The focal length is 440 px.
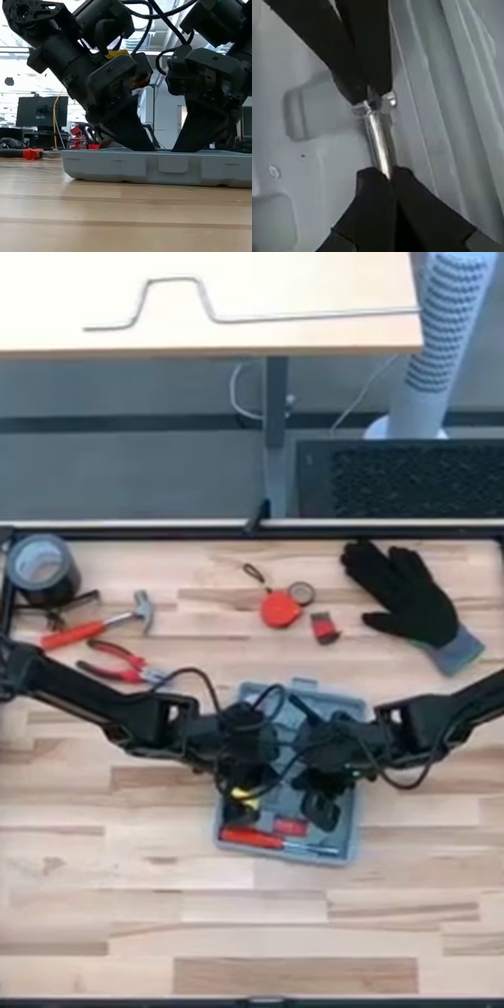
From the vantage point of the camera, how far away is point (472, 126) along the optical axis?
0.11 m

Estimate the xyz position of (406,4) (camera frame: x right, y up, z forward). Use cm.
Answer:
(0.8, 3.3, 12.0)

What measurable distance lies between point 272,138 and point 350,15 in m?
0.05

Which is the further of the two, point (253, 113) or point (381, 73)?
point (253, 113)

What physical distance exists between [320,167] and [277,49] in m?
0.04

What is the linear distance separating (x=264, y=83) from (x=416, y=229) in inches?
3.02

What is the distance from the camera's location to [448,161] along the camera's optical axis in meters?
0.11

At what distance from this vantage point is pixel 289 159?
0.421ft

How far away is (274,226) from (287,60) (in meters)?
0.05

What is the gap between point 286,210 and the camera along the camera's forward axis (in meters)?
0.13

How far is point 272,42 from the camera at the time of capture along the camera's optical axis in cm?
13.4

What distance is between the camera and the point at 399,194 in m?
0.09

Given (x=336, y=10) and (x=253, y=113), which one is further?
(x=253, y=113)

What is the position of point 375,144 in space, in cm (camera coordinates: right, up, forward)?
(-0.1, -0.5, 11.9)

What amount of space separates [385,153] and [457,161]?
1.9 centimetres

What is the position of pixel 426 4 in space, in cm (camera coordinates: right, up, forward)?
(1.3, 3.3, 12.0)

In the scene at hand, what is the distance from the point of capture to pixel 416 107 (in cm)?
11.6

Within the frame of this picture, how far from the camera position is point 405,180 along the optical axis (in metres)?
0.10

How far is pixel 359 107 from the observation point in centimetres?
11.8
